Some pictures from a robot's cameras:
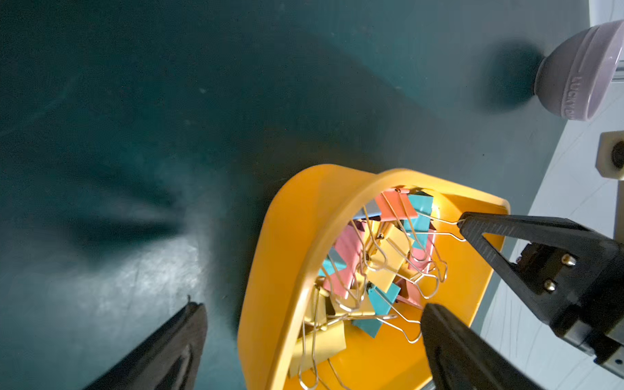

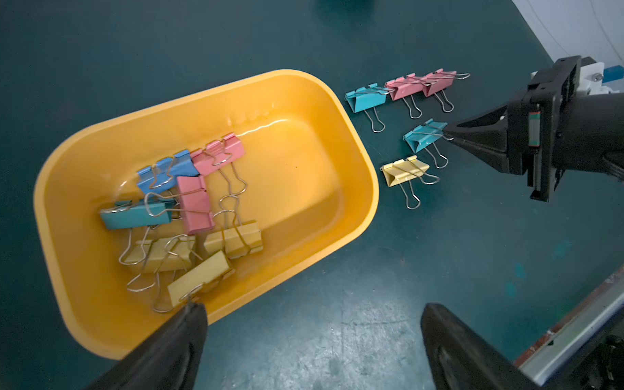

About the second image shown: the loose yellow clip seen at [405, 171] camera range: 27 centimeters.
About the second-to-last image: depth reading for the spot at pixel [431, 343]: 9 centimeters.
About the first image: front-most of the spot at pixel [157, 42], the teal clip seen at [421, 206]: The spot at pixel [157, 42].
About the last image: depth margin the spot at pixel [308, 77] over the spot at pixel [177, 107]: 3 centimeters.
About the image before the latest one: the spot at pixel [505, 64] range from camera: 25 centimeters.
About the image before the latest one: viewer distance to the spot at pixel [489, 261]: 18 centimeters.
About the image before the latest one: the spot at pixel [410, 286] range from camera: 24 centimeters.
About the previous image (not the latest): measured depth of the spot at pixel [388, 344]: 21 centimeters.
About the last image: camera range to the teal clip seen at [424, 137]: 28 centimeters.
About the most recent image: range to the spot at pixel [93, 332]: 15 centimeters.
